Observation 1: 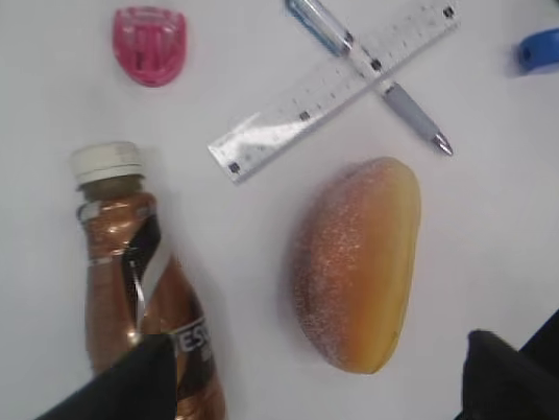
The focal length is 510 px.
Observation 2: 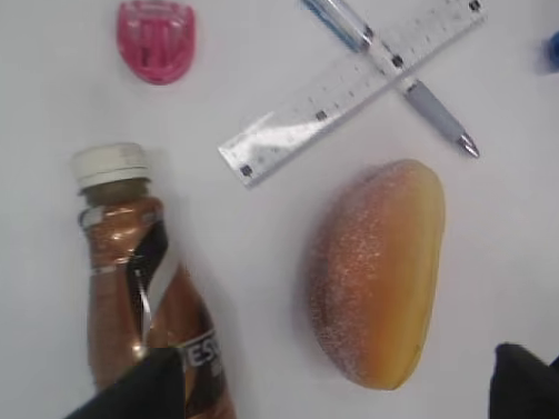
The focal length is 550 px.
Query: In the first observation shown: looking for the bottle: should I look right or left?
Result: Left
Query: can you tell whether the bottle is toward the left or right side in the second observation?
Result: Left
